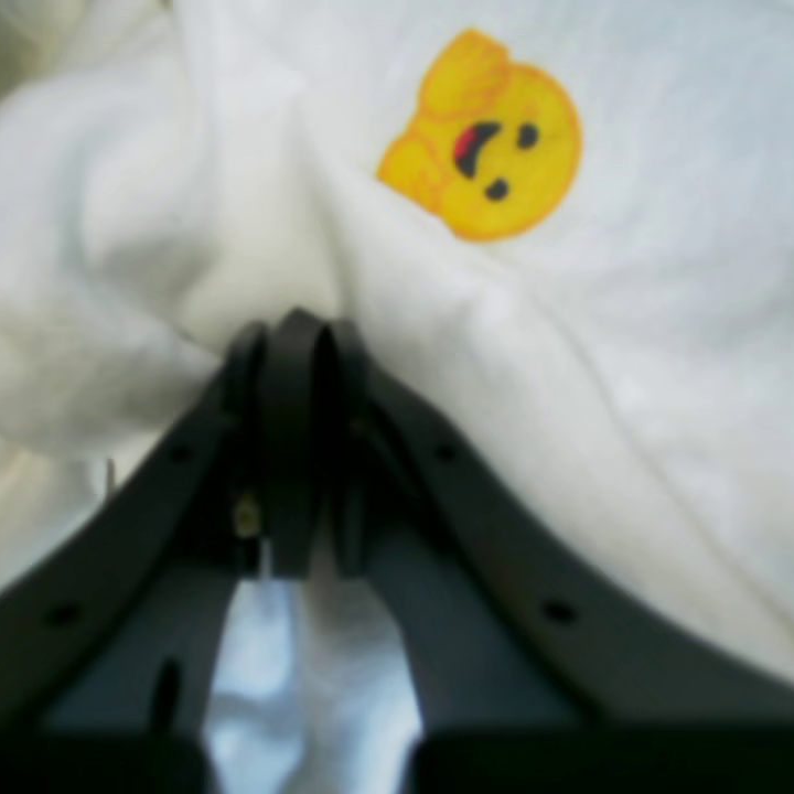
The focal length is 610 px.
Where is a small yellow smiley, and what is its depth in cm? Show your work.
Pixel: (483, 156)
Edges: (418, 98), (563, 196)
Span in pixels = √((563 - 418)² + (196 - 98)²) = 175 px
Physical span ≈ 3.3 cm
Distance = focal length × physical span / span in pixels = 610 × 3.3 / 175 = 11.5 cm
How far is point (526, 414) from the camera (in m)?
0.112
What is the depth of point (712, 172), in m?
0.108
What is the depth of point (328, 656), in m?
0.119
